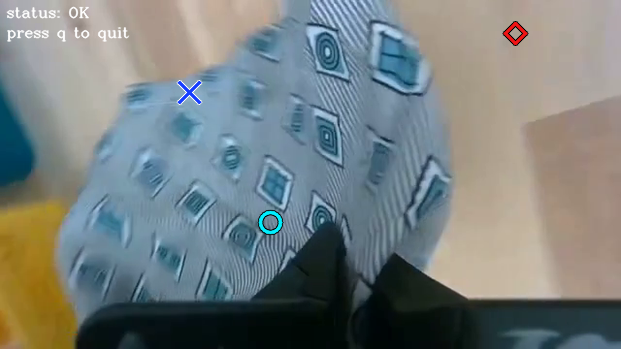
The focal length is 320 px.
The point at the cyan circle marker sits 13.1 cm from the camera.
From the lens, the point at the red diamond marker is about 12.1 cm away.
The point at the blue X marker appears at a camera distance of 15.1 cm.
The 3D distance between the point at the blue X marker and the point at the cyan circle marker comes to 7.5 cm.
